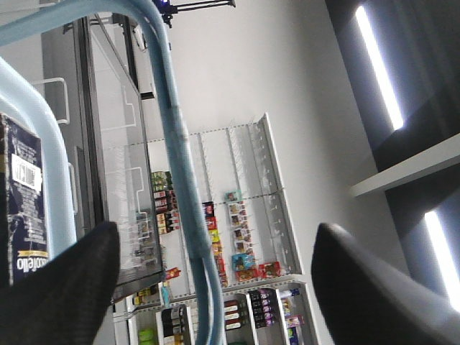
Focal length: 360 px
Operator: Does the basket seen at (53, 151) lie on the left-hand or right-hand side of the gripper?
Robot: left
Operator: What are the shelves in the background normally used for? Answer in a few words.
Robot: Storing and displaying goods
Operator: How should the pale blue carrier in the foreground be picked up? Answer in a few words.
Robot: Lift it by its curved handle
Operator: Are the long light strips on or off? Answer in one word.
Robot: On
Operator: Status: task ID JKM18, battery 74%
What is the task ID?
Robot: The task ID is JKM18.
